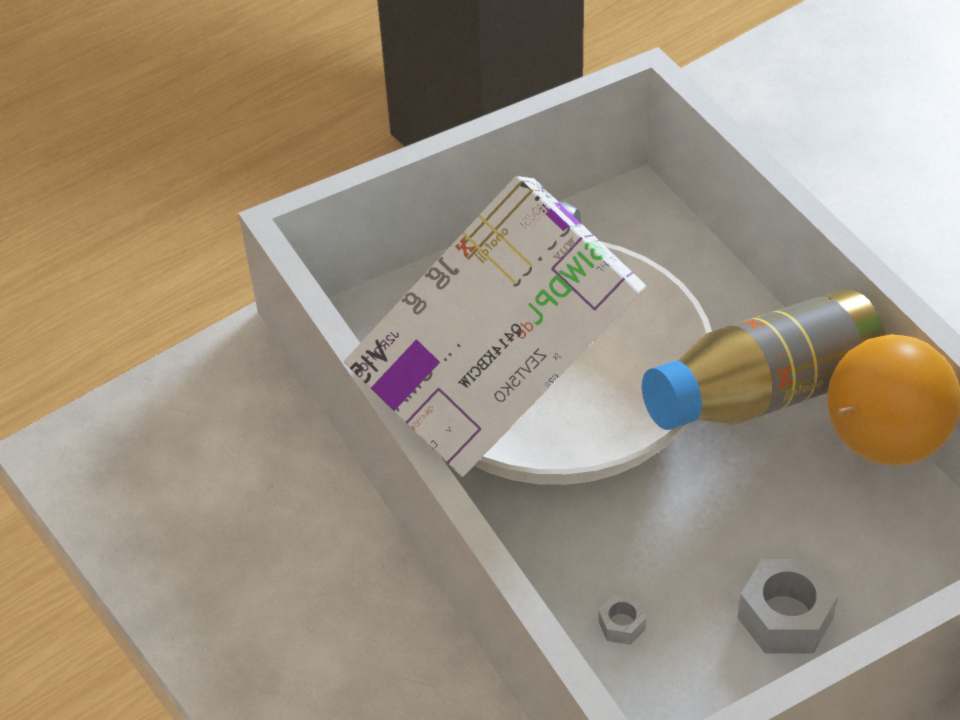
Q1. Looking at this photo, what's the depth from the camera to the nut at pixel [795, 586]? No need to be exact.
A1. 785 millimetres

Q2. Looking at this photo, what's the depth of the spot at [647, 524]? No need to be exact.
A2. 823 millimetres

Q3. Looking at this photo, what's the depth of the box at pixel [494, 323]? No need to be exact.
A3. 746 millimetres

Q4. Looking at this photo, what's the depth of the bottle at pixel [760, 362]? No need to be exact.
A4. 784 millimetres

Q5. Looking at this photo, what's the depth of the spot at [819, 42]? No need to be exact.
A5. 1072 millimetres

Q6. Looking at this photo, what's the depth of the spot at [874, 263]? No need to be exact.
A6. 835 millimetres

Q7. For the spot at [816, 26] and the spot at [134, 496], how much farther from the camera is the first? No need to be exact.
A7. 233 millimetres

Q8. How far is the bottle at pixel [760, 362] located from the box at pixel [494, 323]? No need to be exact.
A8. 131 millimetres

